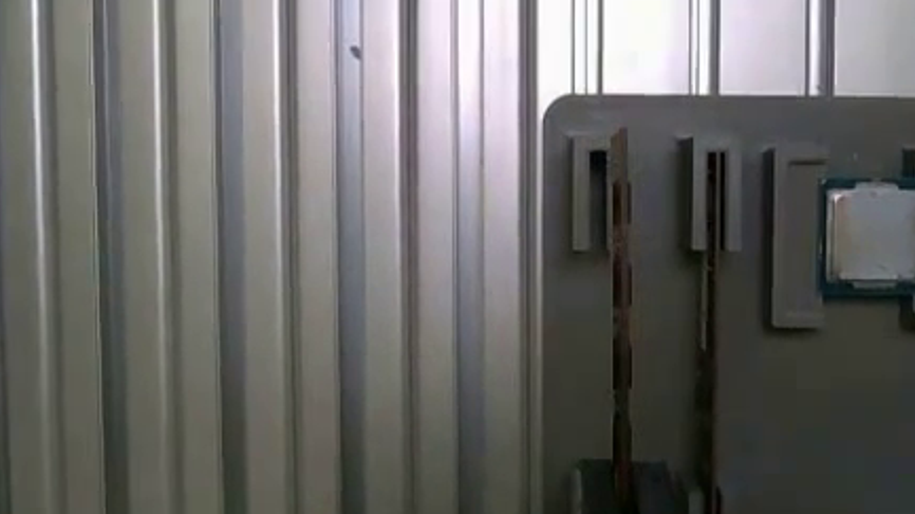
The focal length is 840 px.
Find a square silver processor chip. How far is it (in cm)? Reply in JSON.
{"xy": [878, 218], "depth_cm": 26.3}
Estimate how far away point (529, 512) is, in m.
0.282
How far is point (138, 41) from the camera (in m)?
0.272
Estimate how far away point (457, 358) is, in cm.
28.0
